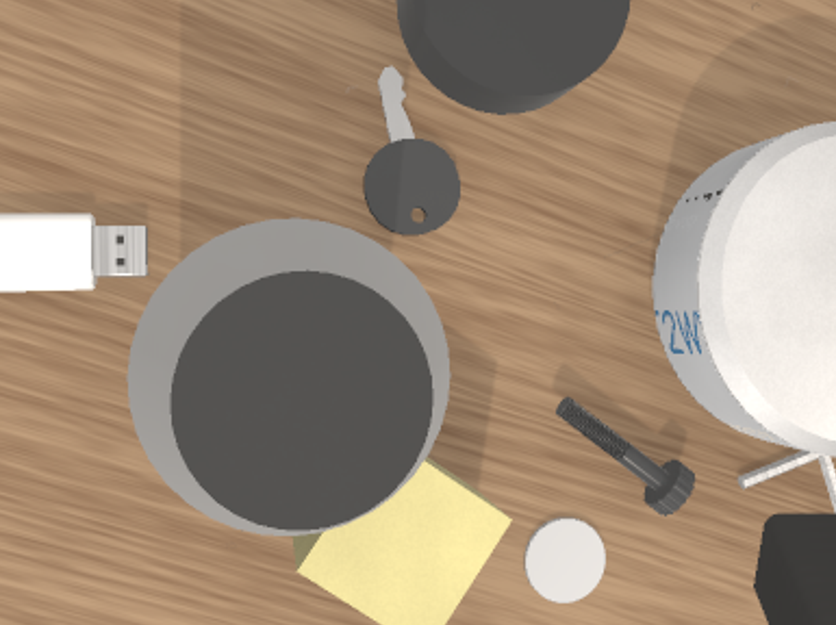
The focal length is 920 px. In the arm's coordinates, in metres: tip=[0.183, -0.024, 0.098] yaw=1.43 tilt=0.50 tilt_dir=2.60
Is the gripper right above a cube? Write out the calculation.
Cube: at (409, 554)
Going straight down, the gripper lands at: (350, 518)
Gap right in the image ≈ 0.021 m
Gap up in the image ≈ -0.029 m
Image right, in the arm's axes = (cos(yaw), sin(yaw)) = (cos(1.43), sin(1.43)) = (0.140, 0.990)
Image up, in the arm's axes = (-sin(yaw), cos(yaw)) = (-0.990, 0.140)
Move = gap right × image right + gap up × image up = 0.021 × (0.140, 0.990) + (-0.029) × (-0.990, 0.140) = (0.032, 0.017) m
Goal = tip + move = (0.183, -0.024) + (0.032, 0.017) = (0.215, -0.007) m
Distance to move = √(0.032² + 0.017²) = 0.036 m
Lined up (within 0.02 m)? 0.036 ≥ 0.02, so no
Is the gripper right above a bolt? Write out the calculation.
Bolt: at (656, 478)
Going straight down, the gripper lands at: (350, 518)
Gap right in the image ≈ 0.091 m
Gap up in the image ≈ -0.019 m (as if seen from straight overhead; perspective puts the point's pixel above the landing spot)
Image right, in the arm's axes = (cos(yaw), sin(yaw)) = (cos(1.43), sin(1.43)) = (0.140, 0.990)
Image up, in the arm's axes = (-sin(yaw), cos(yaw)) = (-0.990, 0.140)
Move = gap right × image right + gap up × image up = 0.091 × (0.140, 0.990) + (-0.019) × (-0.990, 0.140) = (0.032, 0.087) m
Goal = tip + move = (0.183, -0.024) + (0.032, 0.087) = (0.215, 0.063) m
Distance to move = √(0.032² + 0.087²) = 0.093 m
Lined up (within 0.02 m)? 0.093 ≥ 0.02, so no
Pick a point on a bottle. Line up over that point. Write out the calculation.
Bottle: at (287, 376)
Going straight down, the gripper lands at: (350, 518)
Gap right in the image ≈ -0.007 m
Gap up in the image ≈ 0.017 m
Image right, in the arm's axes = (cos(yaw), sin(yaw)) = (cos(1.43), sin(1.43)) = (0.140, 0.990)
Image up, in the arm's axes = (-sin(yaw), cos(yaw)) = (-0.990, 0.140)
Move = gap right × image right + gap up × image up = -0.007 × (0.140, 0.990) + 0.017 × (-0.990, 0.140) = (-0.018, -0.005) m
Goal = tip + move = (0.183, -0.024) + (-0.018, -0.005) = (0.165, -0.029) m
Distance to move = √((-0.018)² + (-0.005)²) = 0.019 m
Already lined up (within 0.02 m)? 0.019 < 0.02, so yes
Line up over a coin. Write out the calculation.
Coin: at (565, 560)
Going straight down, the gripper lands at: (350, 518)
Gap right in the image ≈ 0.069 m
Gap up in the image ≈ -0.042 m
Image right, in the arm's axes = (cos(yaw), sin(yaw)) = (cos(1.43), sin(1.43)) = (0.140, 0.990)
Image up, in the arm's axes = (-sin(yaw), cos(yaw)) = (-0.990, 0.140)
Move = gap right × image right + gap up × image up = 0.069 × (0.140, 0.990) + (-0.042) × (-0.990, 0.140) = (0.051, 0.062) m
Goal = tip + move = (0.183, -0.024) + (0.051, 0.062) = (0.234, 0.038) m
Distance to move = √(0.051² + 0.062²) = 0.080 m
Already lined up (within 0.02 m)? 0.080 ≥ 0.02, so no
